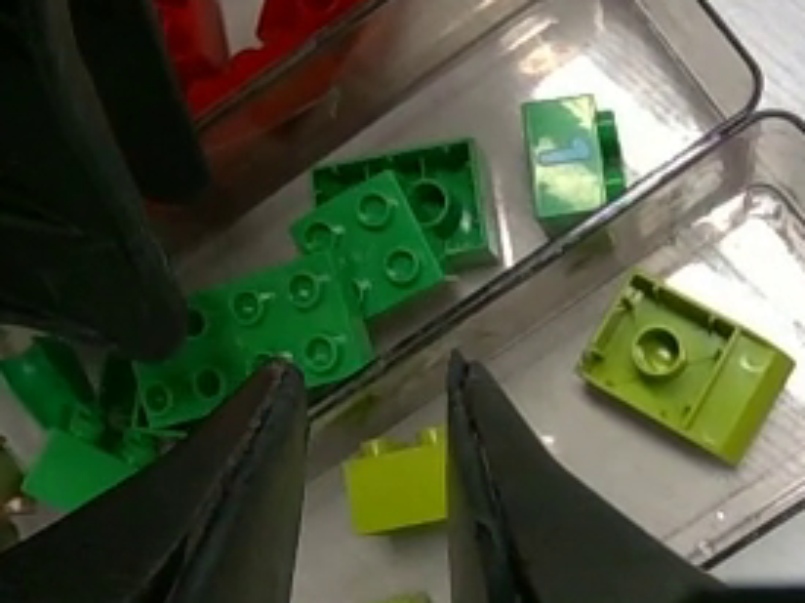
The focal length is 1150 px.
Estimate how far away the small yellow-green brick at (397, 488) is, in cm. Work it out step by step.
Real size ≈ 2.3 cm
Opposite edges: (392, 441), (403, 531)
Size in pixels = √((403 − 392)² + (531 − 441)²) = 91 px
Distance = focal length × real size / size in pixels = 1150 × 2.3 / 91 = 29.1 cm
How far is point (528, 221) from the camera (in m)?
0.329
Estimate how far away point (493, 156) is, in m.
0.336
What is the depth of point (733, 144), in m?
0.270
